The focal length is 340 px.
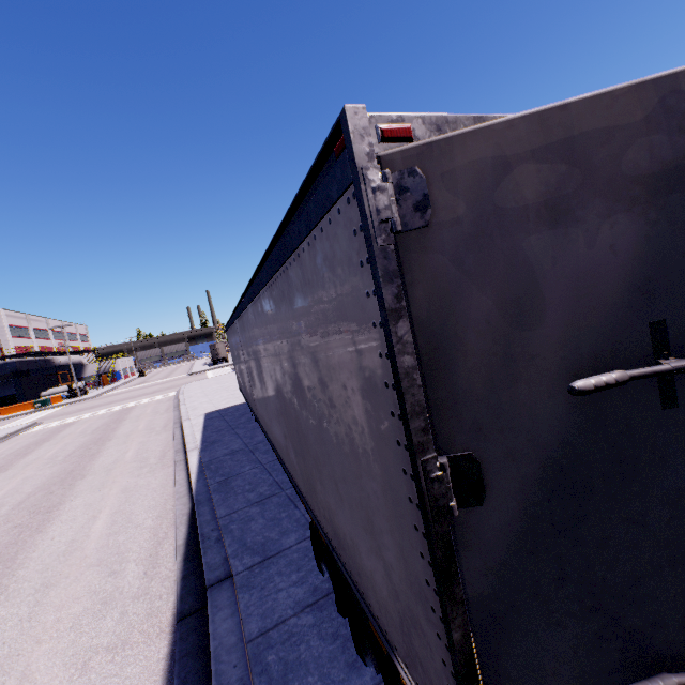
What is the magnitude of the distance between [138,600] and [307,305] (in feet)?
17.9

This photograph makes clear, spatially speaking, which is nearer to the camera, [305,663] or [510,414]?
[510,414]

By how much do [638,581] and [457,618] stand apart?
66cm

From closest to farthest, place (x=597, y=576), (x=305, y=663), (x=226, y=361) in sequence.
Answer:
(x=597, y=576), (x=305, y=663), (x=226, y=361)

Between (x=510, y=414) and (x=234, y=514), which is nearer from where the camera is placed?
(x=510, y=414)

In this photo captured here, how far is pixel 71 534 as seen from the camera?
734 cm

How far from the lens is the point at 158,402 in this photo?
84.2ft

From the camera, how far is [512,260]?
1183 mm

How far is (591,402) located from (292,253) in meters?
1.71

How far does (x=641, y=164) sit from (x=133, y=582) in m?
7.30

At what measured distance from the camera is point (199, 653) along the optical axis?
12.2 ft

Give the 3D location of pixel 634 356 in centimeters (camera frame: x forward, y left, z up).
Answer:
(116, -99, -5)

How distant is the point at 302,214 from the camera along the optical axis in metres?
1.80

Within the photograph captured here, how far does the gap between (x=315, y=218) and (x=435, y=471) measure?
1.22m

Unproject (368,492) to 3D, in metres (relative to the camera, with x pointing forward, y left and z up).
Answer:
(1.85, -0.14, -0.81)

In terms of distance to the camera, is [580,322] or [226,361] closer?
[580,322]

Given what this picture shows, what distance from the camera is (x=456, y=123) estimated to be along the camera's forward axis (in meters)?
1.33

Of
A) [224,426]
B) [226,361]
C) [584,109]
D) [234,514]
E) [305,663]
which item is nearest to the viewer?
[584,109]

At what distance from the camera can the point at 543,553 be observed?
127 centimetres

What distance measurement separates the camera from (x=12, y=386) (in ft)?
165

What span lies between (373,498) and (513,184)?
1559mm

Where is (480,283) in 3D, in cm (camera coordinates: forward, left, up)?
(120, -48, 21)

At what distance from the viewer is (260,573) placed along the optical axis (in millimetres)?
4488
